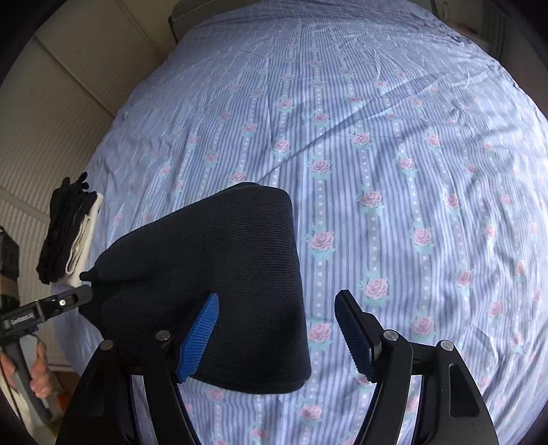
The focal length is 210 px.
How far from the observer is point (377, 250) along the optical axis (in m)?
0.184

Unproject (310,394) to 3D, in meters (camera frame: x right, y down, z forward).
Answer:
(0.032, 0.153, 0.158)

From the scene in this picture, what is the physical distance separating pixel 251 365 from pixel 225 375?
0.073ft

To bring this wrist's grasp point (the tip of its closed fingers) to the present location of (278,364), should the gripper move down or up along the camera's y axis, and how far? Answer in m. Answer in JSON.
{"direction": "down", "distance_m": 0.053}

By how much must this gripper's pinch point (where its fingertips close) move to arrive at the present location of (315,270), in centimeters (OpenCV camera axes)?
(3.6, -0.3, 6.5)

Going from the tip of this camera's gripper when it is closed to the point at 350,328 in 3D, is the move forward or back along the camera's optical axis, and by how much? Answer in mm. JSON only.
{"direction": "back", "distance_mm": 40}

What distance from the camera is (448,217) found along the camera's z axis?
170 millimetres

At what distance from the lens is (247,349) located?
0.431ft

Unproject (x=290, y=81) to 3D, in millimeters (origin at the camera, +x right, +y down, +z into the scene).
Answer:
(23, -266, 294)

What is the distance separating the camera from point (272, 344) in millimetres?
131

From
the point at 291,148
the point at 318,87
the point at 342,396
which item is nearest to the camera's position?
the point at 342,396

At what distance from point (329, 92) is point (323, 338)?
33.0 cm

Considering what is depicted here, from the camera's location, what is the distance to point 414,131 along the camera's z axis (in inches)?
8.16

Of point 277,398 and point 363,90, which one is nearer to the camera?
point 277,398

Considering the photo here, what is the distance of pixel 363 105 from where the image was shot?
241 mm

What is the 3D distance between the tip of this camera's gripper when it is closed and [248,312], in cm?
2.9

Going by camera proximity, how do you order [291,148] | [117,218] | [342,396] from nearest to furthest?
[342,396] < [291,148] < [117,218]

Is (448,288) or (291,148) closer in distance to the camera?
(448,288)

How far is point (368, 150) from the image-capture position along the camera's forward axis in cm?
21.9

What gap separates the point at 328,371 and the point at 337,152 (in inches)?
9.24

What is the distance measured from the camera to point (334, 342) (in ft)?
0.564

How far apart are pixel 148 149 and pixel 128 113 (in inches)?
18.37

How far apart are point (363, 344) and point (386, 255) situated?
0.130 m

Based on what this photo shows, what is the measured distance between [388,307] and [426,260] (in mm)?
60

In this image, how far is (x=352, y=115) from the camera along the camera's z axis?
0.239 meters

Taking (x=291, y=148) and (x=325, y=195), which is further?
(x=291, y=148)

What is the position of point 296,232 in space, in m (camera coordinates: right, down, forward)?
(0.019, -0.002, 0.211)
